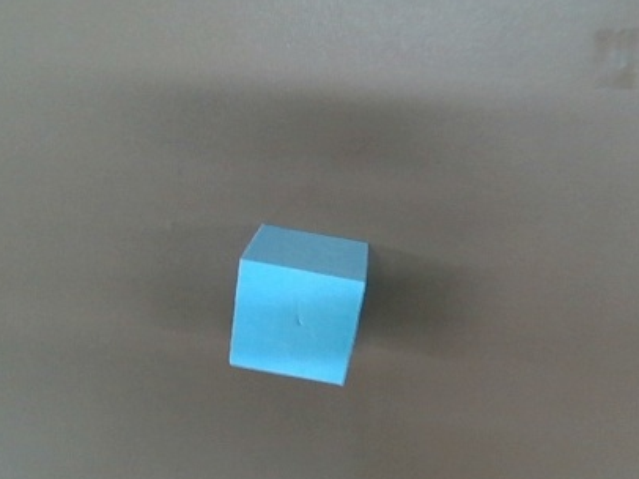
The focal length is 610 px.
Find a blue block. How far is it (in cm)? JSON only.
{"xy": [299, 295], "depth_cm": 30.5}
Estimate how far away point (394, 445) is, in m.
0.406
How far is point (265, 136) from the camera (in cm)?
33.2
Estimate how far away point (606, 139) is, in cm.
32.3
